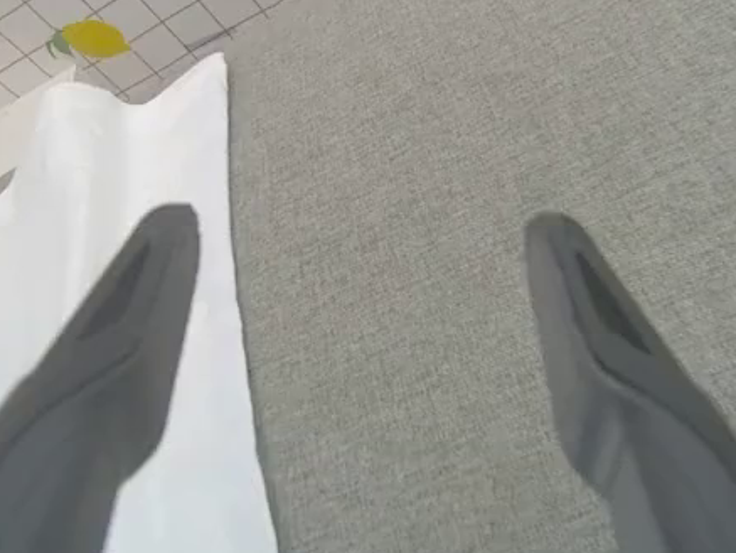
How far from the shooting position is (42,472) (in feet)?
0.233

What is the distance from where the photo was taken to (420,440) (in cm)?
20.0

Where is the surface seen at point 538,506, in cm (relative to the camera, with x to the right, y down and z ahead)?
(3.5, 4.6, 17.9)

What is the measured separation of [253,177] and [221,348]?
0.067 metres

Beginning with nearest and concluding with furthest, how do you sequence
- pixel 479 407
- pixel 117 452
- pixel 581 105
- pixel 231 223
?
pixel 117 452, pixel 479 407, pixel 581 105, pixel 231 223

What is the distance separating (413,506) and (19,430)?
0.430 ft

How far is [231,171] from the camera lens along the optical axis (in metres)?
0.295

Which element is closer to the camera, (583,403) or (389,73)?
(583,403)

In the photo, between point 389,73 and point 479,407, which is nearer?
point 479,407

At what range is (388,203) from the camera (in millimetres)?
245

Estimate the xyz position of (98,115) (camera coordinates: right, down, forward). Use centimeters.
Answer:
(-11.1, -6.7, 33.4)

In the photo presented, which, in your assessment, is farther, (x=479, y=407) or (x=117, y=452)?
(x=479, y=407)

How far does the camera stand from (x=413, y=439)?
0.201 meters

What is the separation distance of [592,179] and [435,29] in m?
0.098

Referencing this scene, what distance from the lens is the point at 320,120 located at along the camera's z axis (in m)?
0.284

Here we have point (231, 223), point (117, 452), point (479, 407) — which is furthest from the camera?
point (231, 223)

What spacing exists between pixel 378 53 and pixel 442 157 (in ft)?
0.219

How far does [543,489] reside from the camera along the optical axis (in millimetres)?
181

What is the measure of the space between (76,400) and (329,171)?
19.5 cm

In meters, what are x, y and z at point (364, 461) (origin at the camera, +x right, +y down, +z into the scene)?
(-0.001, 0.043, 0.205)

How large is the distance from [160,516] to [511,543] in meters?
0.095

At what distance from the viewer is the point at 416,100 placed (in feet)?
0.867

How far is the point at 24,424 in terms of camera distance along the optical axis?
0.074 meters
